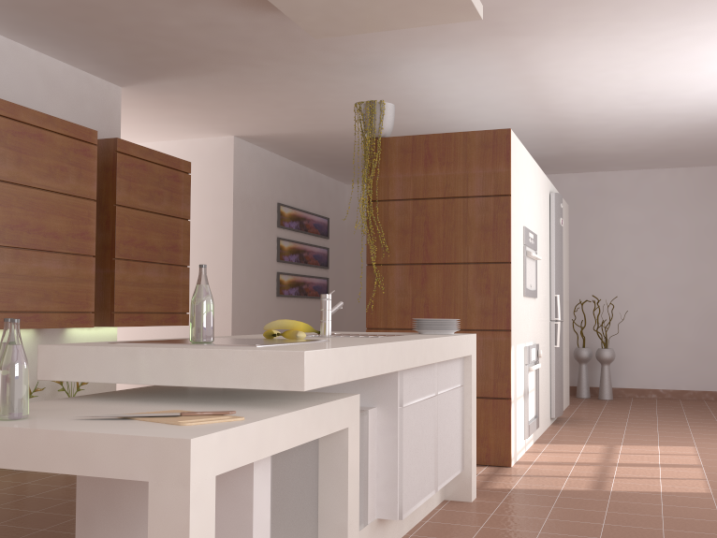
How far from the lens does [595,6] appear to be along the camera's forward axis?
4355mm

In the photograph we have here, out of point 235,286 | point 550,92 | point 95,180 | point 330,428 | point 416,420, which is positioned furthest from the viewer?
point 235,286

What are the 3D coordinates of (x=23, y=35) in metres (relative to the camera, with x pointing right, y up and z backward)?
(-1.94, 1.36, -4.80)

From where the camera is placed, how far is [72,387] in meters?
5.35

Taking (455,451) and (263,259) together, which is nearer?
(455,451)

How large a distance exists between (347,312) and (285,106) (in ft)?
13.9

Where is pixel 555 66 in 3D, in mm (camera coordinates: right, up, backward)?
(1274, 1308, -5416)

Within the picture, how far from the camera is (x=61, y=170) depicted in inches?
186

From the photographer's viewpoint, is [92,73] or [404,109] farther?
[404,109]

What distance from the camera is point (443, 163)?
5.08 m

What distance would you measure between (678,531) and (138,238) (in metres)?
3.65

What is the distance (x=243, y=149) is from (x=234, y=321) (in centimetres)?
160

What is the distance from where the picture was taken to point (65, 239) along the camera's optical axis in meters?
4.76

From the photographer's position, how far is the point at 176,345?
7.66ft

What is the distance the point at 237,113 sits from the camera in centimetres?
668

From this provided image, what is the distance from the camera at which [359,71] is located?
5519mm

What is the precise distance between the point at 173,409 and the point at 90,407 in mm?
224

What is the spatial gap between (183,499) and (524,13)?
11.8 ft

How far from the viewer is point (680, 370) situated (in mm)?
8959

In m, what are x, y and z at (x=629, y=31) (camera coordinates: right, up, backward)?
(1.53, 1.34, -4.74)

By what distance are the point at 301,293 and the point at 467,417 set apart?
5099mm

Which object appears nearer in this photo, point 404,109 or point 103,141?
point 103,141

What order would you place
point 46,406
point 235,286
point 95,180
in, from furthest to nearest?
point 235,286
point 95,180
point 46,406
